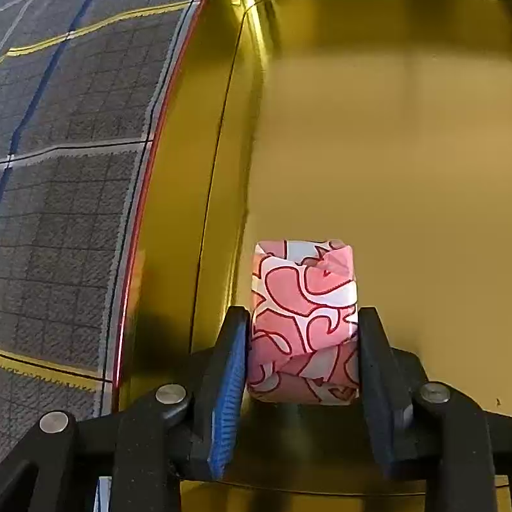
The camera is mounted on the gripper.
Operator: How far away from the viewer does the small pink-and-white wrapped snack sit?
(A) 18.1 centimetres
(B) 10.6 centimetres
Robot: (B)
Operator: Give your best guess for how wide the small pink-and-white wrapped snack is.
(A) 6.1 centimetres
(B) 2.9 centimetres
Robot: (B)
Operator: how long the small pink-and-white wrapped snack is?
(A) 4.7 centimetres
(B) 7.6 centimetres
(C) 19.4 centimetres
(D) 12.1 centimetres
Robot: (A)
